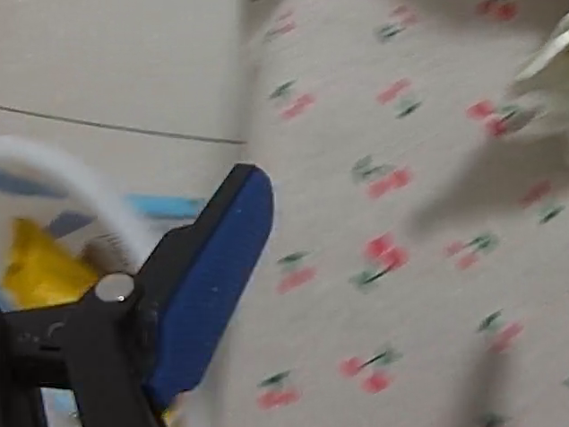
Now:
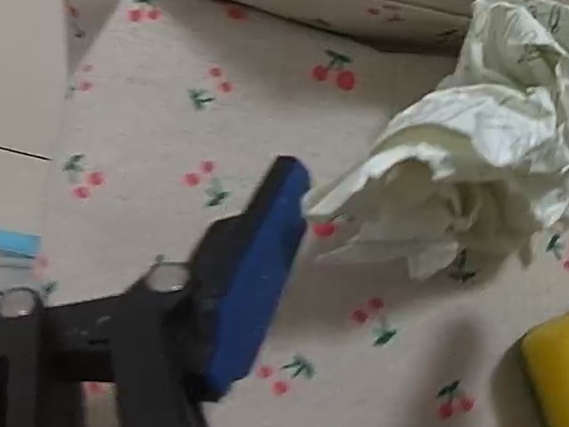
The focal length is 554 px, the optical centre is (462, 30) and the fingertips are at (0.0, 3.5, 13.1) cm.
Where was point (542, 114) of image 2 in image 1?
out of view
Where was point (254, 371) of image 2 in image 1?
[439, 252]
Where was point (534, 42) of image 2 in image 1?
out of view
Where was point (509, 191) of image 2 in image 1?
out of view
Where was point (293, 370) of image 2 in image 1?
[476, 247]
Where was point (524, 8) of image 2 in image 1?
out of view
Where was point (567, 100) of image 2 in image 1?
out of view
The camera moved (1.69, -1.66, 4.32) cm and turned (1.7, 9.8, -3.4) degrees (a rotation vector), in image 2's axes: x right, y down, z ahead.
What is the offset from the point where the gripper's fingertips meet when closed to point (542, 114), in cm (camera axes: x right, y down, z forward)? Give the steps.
Same point in image 1: out of view, so can't triangulate
Estimated depth: about 11.4 cm
Right of the camera = (x - centre x) * depth / focal length = (542 - 462) * 11.4 / 554 = 1.6 cm
Down from the camera = (y - centre y) * depth / focal length = (114 - 30) * 11.4 / 554 = 1.7 cm
From the fingertips = (right, down, depth) - fingertips = (1.6, 1.7, 11.4) - (0.0, 3.5, 13.1) = (1.6, -1.8, -1.7) cm
Between the fingers? no
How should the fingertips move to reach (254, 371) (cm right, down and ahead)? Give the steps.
Same point in image 1: (439, 252)
Lens distortion: too large to triangulate
Estimated depth: about 11.8 cm
Right of the camera: about -5.5 cm
Down from the camera: about 9.0 cm
From the fingertips = (right, down, depth) - fingertips = (-5.5, 9.0, 11.8) - (0.0, 3.5, 13.1) = (-5.5, 5.5, -1.3) cm
Between the fingers? no
